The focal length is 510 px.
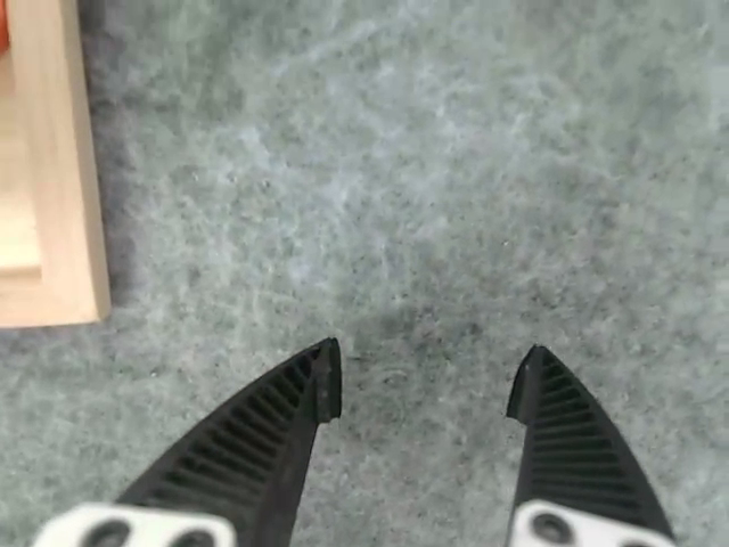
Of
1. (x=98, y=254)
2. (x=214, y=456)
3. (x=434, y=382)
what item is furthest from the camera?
(x=434, y=382)

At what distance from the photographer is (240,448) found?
8.9cm

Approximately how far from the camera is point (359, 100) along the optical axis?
118mm

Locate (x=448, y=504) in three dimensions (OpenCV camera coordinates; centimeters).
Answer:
(2.0, 6.2, 14.0)

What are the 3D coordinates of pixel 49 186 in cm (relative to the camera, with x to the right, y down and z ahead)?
(-6.6, -1.8, 10.5)

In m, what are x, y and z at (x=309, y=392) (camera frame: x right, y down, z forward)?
(-0.014, 0.025, 0.107)

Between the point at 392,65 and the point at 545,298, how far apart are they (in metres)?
0.069

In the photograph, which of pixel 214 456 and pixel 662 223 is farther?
pixel 662 223

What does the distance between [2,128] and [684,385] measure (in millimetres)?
179

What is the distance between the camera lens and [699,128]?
5.11 inches

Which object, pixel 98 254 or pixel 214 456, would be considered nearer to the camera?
pixel 214 456

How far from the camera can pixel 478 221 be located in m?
0.127

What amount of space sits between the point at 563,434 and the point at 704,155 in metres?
0.086

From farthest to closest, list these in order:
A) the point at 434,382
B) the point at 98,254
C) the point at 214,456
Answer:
1. the point at 434,382
2. the point at 98,254
3. the point at 214,456

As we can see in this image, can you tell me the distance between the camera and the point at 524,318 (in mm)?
133

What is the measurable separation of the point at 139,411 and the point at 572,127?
126mm

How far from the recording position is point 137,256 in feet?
0.389

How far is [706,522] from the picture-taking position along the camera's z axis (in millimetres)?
152

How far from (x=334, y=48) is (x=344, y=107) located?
0.042ft

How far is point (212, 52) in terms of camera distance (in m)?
0.112

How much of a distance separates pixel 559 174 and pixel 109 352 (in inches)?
4.58

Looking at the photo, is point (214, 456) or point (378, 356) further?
point (378, 356)

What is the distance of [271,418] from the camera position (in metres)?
0.097
